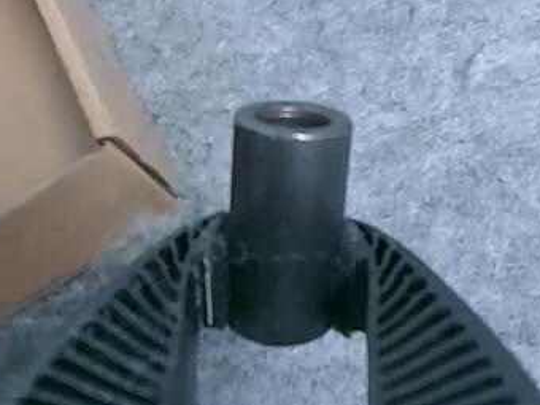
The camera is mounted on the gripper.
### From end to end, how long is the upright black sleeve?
About 39 millimetres, I think.

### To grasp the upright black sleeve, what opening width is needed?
It's about 18 millimetres across.

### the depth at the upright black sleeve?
It's 108 millimetres away.

